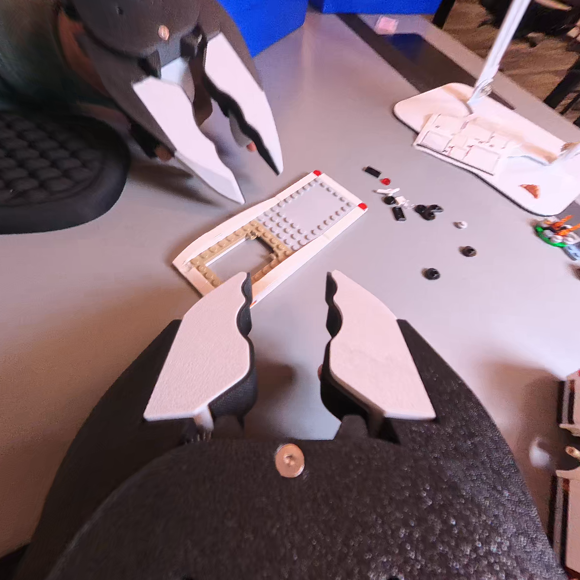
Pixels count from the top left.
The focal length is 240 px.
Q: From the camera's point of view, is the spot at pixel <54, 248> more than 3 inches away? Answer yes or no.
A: Yes.
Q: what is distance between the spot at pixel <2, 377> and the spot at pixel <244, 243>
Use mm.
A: About 164 millimeters apart.
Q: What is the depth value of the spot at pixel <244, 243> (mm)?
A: That's 198 millimeters.
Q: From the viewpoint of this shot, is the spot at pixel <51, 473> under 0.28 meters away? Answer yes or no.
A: Yes.
